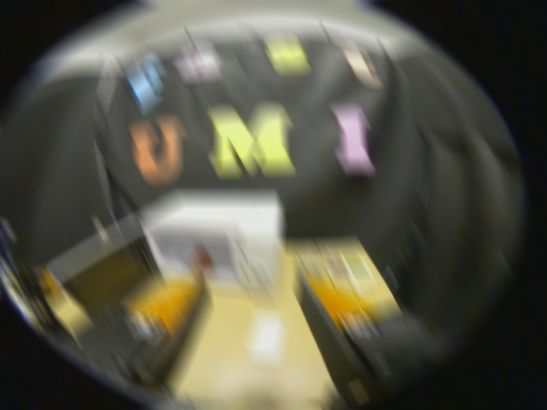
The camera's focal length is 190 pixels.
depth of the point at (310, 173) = 79.7cm
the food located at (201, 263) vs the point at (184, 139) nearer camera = The food located at (201, 263)
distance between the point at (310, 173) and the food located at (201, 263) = 61.4cm
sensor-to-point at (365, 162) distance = 75.2cm
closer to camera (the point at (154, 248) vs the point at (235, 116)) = The point at (154, 248)
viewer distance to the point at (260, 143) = 78.4cm
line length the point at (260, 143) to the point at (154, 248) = 65.4cm
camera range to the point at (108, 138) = 73.8cm
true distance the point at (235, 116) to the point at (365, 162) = 64.9cm
